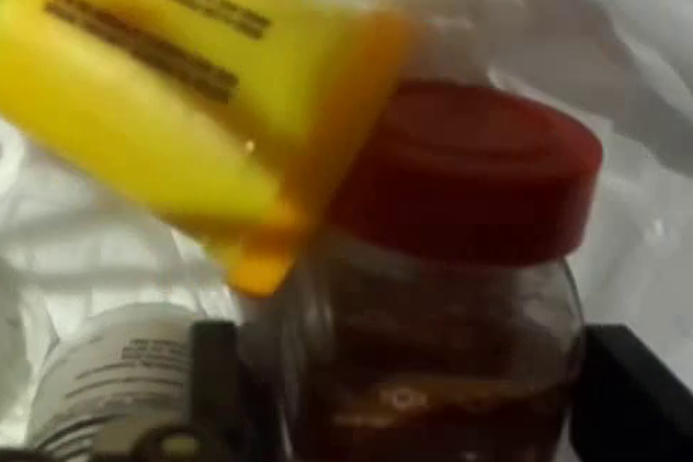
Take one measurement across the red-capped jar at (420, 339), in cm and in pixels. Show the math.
Actual size ≈ 4.4 cm
Endpoints: (283, 304), (571, 378)
Size in pixels = √((571 - 283)² + (378 - 304)²) = 297 px
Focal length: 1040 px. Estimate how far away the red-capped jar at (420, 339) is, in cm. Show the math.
Depth = focal length × actual size / size in pixels = 1040 × 4.4 / 297 = 15.4 cm
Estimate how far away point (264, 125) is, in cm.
13.8
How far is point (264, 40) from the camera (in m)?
0.139
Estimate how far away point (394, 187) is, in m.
0.145
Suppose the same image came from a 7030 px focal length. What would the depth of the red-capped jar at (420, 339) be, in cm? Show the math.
Depth = focal length × actual size / size in pixels = 7030 × 4.4 / 297 = 104.1 cm
